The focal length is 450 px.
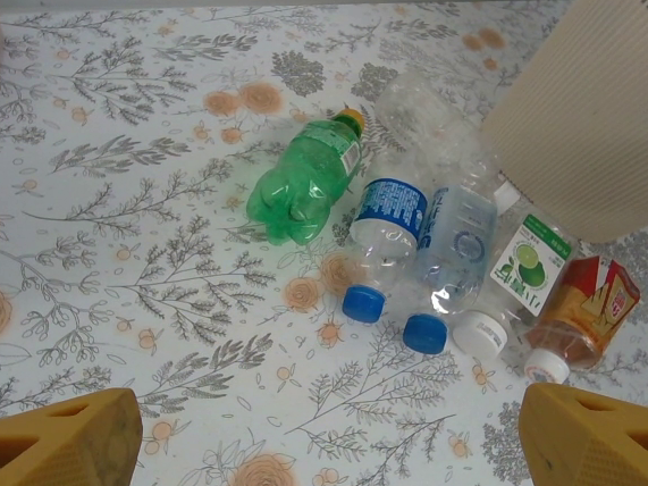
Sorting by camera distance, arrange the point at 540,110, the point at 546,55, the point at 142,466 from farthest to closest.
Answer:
the point at 540,110, the point at 546,55, the point at 142,466

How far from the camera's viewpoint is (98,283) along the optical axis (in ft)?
1.048

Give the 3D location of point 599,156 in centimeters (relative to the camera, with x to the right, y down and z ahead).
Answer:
(24.4, -7.7, 39.4)

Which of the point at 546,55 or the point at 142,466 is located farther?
the point at 546,55

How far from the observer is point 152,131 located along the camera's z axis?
0.386m

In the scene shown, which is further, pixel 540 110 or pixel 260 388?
pixel 540 110

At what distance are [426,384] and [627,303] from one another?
7.52 inches

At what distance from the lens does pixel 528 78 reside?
404 millimetres

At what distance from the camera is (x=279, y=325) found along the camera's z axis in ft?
1.136

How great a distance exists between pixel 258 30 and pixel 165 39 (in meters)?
0.100

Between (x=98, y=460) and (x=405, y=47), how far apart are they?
557mm

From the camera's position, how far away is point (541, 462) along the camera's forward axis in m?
0.086

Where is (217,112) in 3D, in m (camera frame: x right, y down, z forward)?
(-0.100, -0.121, 0.415)

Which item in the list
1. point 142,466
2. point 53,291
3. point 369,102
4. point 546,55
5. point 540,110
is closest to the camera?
point 142,466

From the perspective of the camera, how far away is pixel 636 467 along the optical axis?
0.199ft

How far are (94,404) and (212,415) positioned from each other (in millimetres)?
242

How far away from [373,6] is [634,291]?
1.424ft

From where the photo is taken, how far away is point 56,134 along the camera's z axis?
35.9 cm

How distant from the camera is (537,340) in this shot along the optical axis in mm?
381

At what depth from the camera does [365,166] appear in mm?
439

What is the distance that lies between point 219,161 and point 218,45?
0.143 meters

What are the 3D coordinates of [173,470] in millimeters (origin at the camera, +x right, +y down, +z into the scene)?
(-97, 146, 284)
